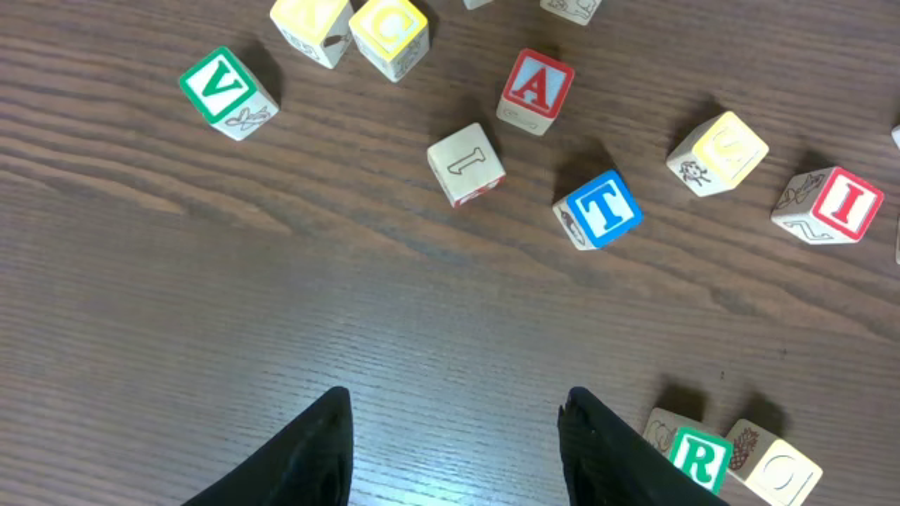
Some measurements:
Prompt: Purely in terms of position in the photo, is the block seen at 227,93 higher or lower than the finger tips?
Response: higher

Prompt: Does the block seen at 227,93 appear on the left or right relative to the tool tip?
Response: left

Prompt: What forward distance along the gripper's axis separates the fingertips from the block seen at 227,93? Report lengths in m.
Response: 0.165 m

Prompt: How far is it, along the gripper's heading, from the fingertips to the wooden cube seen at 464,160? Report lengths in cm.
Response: 15.2 cm

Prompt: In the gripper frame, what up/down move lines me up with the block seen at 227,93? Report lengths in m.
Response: up by 0.044 m

